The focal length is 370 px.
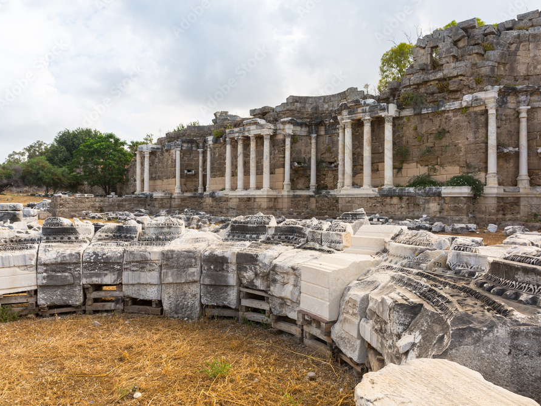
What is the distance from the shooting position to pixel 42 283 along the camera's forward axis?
5074 mm

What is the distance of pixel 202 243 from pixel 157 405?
2.63 meters

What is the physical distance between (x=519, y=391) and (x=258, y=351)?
8.34 ft

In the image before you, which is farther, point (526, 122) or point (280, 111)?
point (280, 111)

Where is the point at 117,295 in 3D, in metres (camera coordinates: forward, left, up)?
(5.26, 2.21, -1.33)

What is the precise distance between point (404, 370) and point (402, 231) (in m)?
2.67

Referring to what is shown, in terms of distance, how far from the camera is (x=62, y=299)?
203 inches

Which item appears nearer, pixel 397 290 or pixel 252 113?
pixel 397 290

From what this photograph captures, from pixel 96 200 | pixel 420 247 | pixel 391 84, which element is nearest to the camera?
pixel 420 247

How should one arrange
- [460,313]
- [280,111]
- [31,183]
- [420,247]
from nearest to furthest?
[460,313] < [420,247] < [280,111] < [31,183]

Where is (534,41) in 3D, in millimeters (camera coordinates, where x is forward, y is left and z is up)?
(12858, -9261, 5691)

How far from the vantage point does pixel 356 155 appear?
51.6ft

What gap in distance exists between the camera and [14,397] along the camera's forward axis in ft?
10.3

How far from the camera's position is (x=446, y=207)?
486 inches

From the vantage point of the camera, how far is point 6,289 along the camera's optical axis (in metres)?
4.92

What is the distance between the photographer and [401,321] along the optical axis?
279cm

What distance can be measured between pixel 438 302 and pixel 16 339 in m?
4.64

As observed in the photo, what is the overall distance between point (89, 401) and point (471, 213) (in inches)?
487

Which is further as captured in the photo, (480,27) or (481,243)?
(480,27)

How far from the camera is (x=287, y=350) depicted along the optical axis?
13.3ft

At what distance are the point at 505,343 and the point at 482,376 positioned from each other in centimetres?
25

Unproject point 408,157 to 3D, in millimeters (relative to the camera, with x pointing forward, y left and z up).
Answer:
(14247, -5361, 1757)

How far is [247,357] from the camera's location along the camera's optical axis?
389 cm
